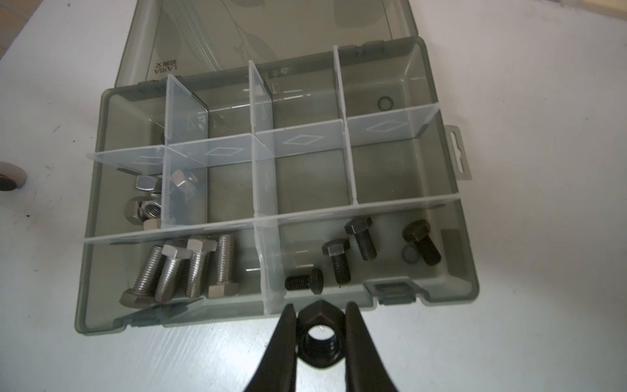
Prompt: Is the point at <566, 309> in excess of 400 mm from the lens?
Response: No

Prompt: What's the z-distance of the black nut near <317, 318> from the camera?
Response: 8.4 cm

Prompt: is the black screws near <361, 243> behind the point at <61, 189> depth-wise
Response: No

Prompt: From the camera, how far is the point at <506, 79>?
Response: 22.4 cm

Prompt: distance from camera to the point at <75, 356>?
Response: 20.6 cm

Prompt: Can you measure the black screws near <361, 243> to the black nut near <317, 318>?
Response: 11.3 cm

